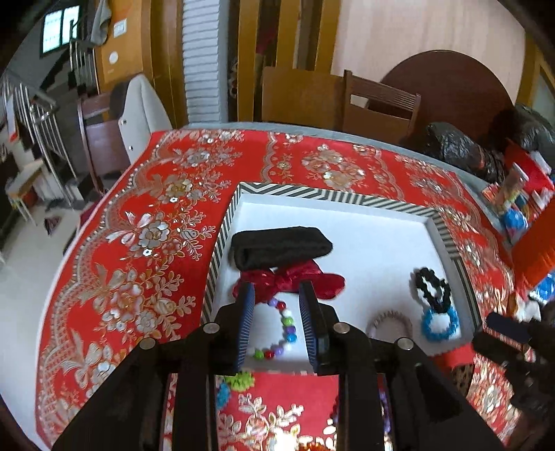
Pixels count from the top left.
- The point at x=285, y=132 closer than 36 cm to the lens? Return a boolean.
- False
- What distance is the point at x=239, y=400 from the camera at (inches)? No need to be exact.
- 6 in.
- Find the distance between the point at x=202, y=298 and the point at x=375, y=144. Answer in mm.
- 564 mm.
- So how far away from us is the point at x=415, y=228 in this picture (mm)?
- 306 mm.
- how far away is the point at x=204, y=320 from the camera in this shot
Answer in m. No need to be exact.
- 0.17 m.
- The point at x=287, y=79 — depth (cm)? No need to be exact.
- 76 cm.
